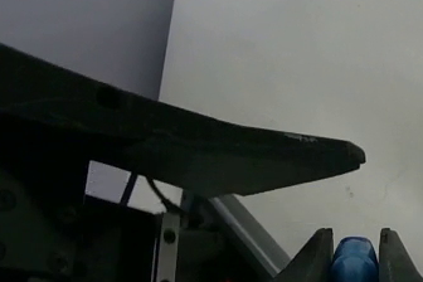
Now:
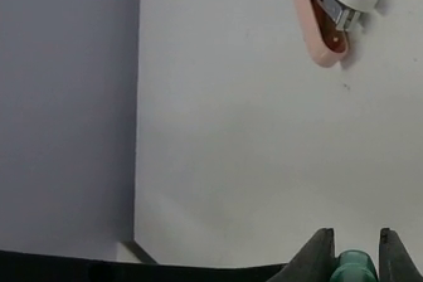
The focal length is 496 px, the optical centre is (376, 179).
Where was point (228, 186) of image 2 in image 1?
[286, 66]
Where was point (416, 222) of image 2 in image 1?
out of view
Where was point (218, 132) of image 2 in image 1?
[283, 3]
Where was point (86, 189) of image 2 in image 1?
[112, 42]
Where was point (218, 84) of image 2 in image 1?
out of view
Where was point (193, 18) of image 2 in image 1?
out of view
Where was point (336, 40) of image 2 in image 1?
out of view
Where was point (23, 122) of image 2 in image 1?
out of view
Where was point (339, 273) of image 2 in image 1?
on the gripper
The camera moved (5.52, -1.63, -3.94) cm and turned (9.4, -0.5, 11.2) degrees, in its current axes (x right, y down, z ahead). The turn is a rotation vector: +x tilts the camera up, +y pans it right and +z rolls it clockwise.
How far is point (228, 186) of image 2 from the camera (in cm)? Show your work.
Match in image 1: (286, 66)
Lens distortion: small
Without the rotation = (286, 66) rotated by (-9.4, 0.5, -11.2) degrees = (280, 167)
Shift in x = 280 - 228 = 52 px
Pixels from centre = 280 - 376 = -96 px
Depth = (focal length × move right - pixels from centre × move ahead) / shift = (496 × 5.52 - (-96) × (-3.94)) / 52 = (2737.92 - 378.24) / 52 = 2359.68 / 52 = 45.4 cm
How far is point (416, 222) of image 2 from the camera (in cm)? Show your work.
Match in image 1: out of view, so can't triangulate
Depth ≈ 27.7 cm
